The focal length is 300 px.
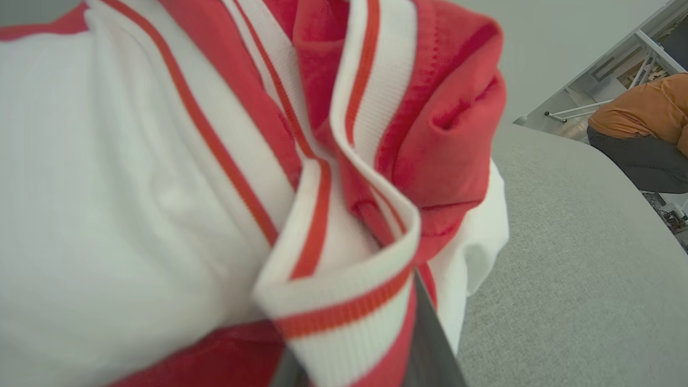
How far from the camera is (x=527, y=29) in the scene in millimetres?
611

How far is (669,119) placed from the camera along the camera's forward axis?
96.2 cm

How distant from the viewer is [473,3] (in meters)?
0.528

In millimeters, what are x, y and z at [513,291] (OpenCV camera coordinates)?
(112, 65, 184)

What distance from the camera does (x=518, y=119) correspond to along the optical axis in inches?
34.59

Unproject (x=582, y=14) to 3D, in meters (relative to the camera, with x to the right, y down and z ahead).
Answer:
(0.525, -0.396, 0.614)

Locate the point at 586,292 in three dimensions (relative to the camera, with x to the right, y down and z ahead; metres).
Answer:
(0.200, 0.082, 0.224)

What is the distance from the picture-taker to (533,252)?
0.739 ft

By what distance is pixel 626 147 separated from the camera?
1.006 meters

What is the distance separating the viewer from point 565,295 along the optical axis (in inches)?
8.28

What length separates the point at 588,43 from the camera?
2.303ft

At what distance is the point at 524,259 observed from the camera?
214mm
